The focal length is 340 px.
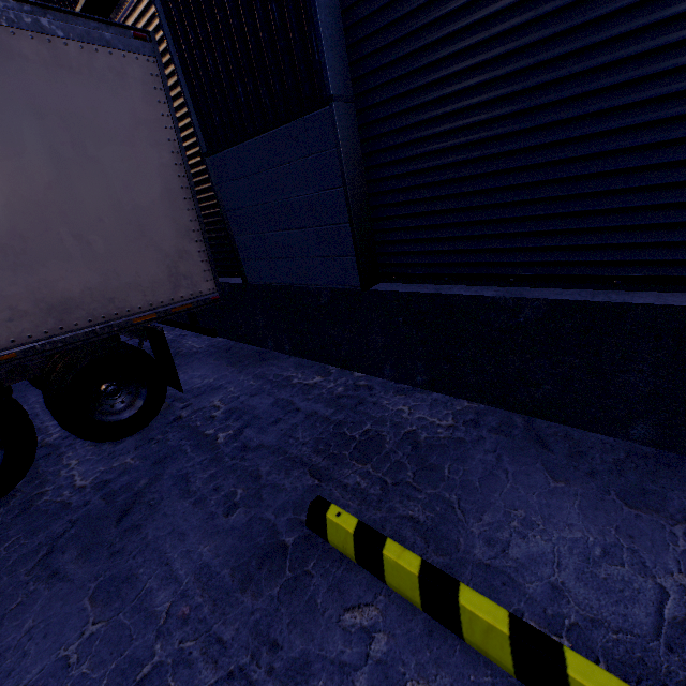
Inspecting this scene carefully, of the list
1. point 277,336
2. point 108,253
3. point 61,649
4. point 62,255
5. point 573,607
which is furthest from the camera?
point 277,336

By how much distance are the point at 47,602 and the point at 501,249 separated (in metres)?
3.89

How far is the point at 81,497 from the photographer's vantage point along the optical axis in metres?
3.10

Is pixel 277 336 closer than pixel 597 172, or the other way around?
pixel 597 172

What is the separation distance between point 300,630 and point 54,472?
10.5 feet

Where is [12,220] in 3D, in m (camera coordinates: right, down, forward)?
(-2.86, -1.06, 2.96)

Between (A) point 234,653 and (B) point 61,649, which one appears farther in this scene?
(B) point 61,649

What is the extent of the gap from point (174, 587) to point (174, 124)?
14.3 ft

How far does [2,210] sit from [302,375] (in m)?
3.36

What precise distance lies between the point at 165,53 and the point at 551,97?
4248 millimetres

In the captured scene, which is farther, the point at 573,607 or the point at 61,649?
the point at 61,649

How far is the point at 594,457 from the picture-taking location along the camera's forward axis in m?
2.67

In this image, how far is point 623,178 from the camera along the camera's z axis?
194cm

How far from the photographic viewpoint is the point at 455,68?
7.31 feet

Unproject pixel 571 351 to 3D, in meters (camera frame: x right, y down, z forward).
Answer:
(1.55, 0.05, 2.32)

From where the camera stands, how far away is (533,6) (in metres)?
1.88

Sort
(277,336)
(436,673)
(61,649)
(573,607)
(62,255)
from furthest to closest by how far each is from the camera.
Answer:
(277,336) → (62,255) → (61,649) → (573,607) → (436,673)

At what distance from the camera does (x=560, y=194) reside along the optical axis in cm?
216

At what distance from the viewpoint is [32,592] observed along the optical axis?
90.6 inches

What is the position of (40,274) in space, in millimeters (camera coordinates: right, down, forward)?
(-2778, -624, 3146)

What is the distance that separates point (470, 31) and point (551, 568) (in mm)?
3225

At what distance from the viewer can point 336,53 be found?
8.37 ft

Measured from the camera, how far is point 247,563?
7.44ft
